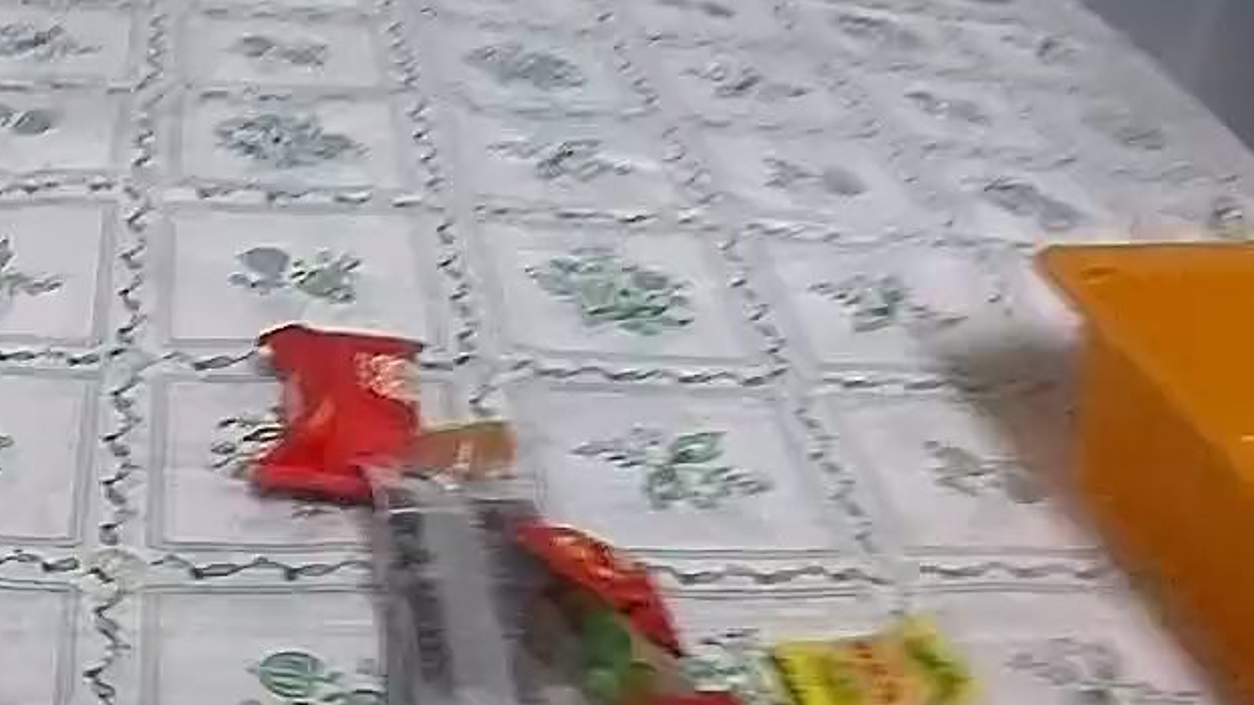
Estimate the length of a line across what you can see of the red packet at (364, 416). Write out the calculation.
True size ~ 3.4 cm
Endpoints: (287, 411), (418, 421)
Apparent size = sqrt((418 - 287)**2 + (421 - 411)**2) = 131 px
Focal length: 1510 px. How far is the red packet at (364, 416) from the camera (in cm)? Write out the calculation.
Distance from the camera = focal length * true size / apparent size = 1510 * 3.4 / 131 = 39.2 cm
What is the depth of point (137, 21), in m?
0.60
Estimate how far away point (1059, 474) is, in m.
0.44
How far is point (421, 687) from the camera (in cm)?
32.4
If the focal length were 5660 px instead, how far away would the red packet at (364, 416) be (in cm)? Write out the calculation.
Distance from the camera = focal length * true size / apparent size = 5660 * 3.4 / 131 = 146.9 cm
